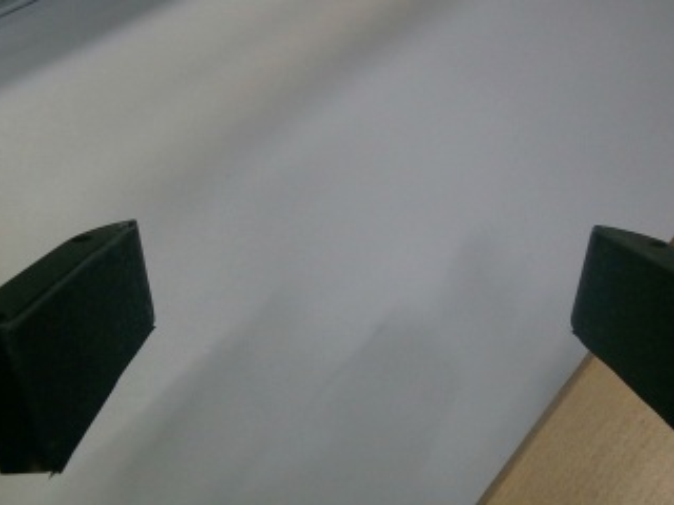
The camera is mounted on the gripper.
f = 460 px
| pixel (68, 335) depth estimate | 0.070 meters. |
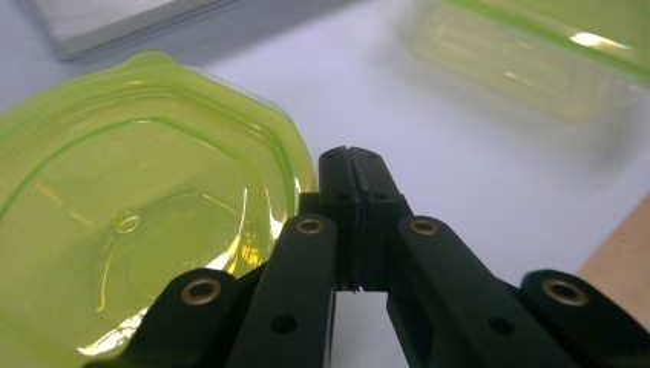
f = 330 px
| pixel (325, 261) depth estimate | 0.067 meters. |
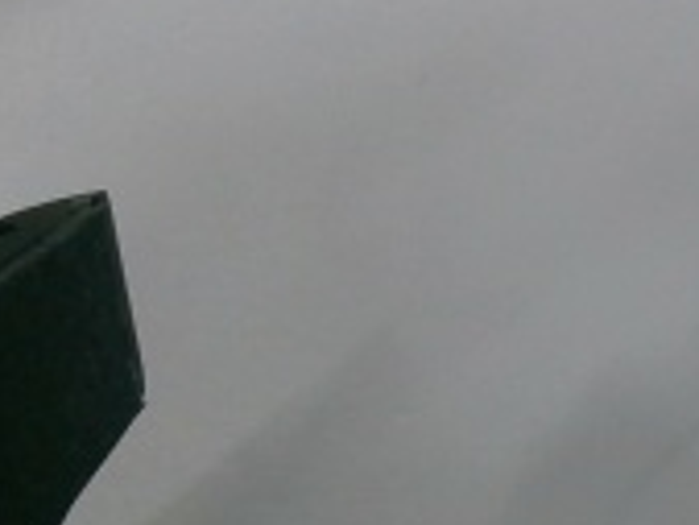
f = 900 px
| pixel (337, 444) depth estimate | 0.126 meters. |
